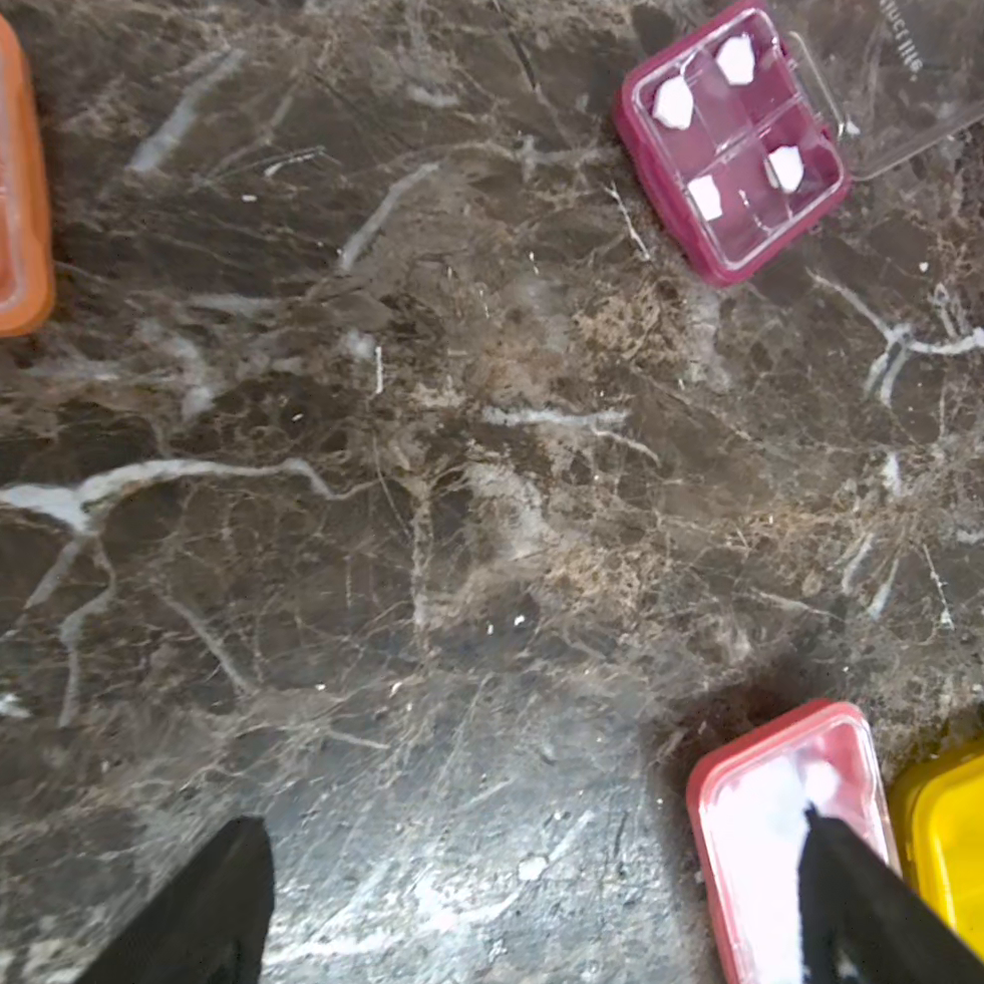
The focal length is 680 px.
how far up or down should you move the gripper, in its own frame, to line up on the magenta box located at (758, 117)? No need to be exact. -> The gripper should go 3 in up.
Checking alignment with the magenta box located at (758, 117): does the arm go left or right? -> Right, that's it.
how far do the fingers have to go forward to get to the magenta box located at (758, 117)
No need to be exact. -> About 7 in along the axis.
